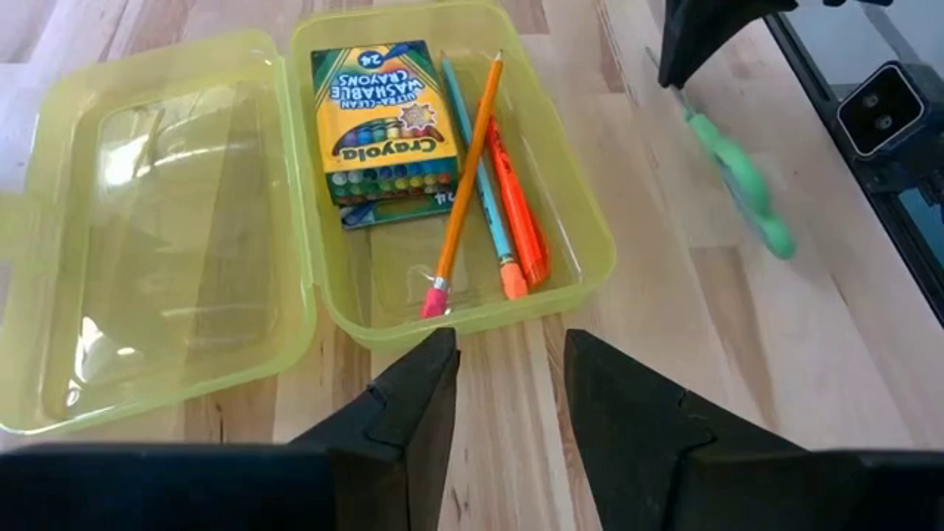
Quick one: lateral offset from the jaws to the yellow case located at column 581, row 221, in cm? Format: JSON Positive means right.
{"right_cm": 4.8}
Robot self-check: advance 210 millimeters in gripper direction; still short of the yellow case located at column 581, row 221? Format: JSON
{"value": false}
